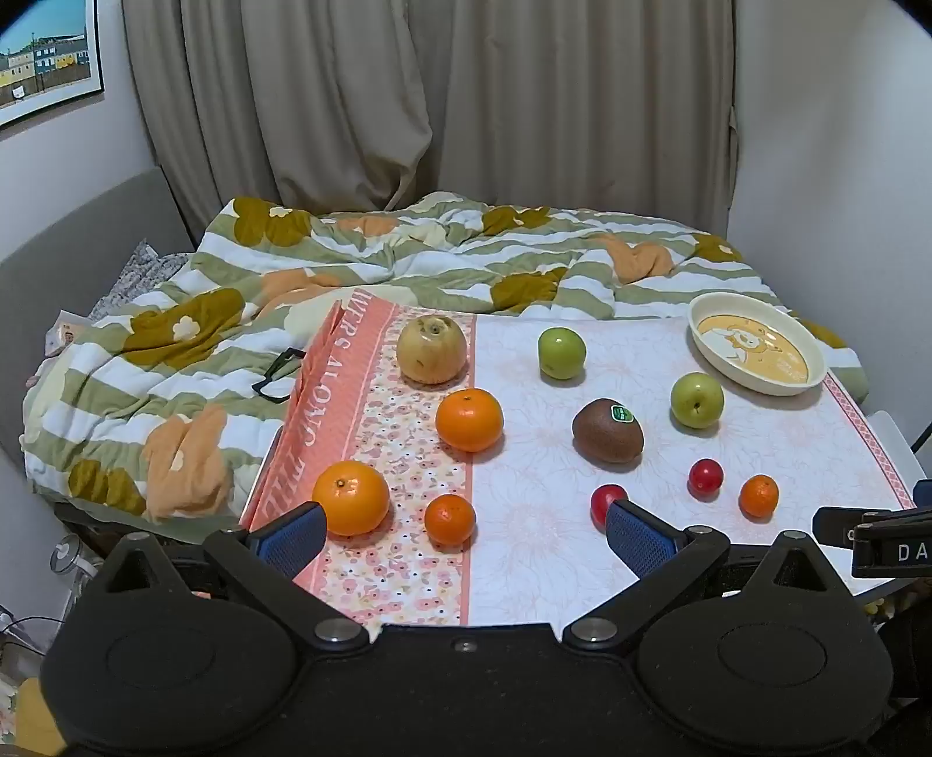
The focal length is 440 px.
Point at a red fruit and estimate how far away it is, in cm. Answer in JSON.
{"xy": [706, 474], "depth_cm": 31.8}
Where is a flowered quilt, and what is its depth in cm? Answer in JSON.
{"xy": [150, 421], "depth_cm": 70.1}
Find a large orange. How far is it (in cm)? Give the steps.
Pixel: (470, 421)
Edges: (436, 427), (502, 414)
Apparent size = √((502 - 436)² + (427 - 414)²) = 67 px
Real size ≈ 5.6 cm
Depth = focal length × real size / apparent size = 440 × 5.6 / 67 = 36.8 cm
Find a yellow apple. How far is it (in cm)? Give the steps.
Pixel: (431, 343)
Edges: (396, 349), (466, 349)
Apparent size = 466 - 396 = 70 px
Real size ≈ 7.0 cm
Depth = focal length × real size / apparent size = 440 × 7.0 / 70 = 44.0 cm
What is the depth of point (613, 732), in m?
0.04
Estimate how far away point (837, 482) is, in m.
0.32
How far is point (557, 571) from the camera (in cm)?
29.4
